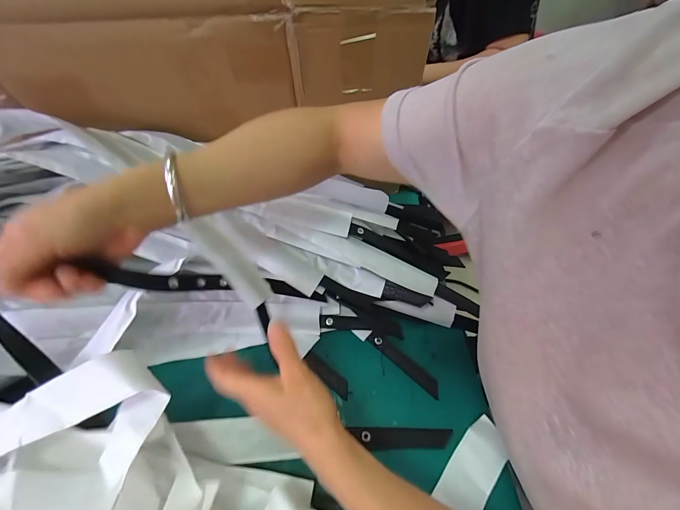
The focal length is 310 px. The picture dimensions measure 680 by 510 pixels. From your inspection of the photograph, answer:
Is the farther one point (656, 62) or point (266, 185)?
point (266, 185)

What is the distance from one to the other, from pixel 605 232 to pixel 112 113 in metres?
0.558

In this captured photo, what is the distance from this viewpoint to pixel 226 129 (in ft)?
1.527

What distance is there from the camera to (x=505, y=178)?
222 millimetres

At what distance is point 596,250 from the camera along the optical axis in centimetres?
18.7

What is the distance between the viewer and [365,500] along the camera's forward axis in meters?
0.234

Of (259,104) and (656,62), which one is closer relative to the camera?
(656,62)

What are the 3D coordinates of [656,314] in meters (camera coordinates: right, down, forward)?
(0.167, 0.032, 0.164)

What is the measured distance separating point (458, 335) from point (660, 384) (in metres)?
0.263

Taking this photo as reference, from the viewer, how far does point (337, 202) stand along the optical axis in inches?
18.78

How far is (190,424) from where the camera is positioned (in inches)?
13.41

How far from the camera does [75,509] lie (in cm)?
27.1

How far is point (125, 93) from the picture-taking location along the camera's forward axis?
41.0 cm

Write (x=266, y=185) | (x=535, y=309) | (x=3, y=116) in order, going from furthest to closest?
(x=3, y=116), (x=266, y=185), (x=535, y=309)

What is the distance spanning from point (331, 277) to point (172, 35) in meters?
0.344

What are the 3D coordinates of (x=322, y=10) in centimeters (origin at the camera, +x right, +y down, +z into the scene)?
(-1.9, -26.8, 34.1)

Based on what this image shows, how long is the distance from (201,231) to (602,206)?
367 millimetres

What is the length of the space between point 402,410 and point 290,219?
0.285 metres

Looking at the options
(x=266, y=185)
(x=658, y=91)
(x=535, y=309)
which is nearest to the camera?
(x=658, y=91)

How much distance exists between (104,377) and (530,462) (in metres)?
0.365

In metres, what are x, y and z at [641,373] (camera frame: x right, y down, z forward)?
(0.167, 0.065, 0.171)

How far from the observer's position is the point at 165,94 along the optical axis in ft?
1.354
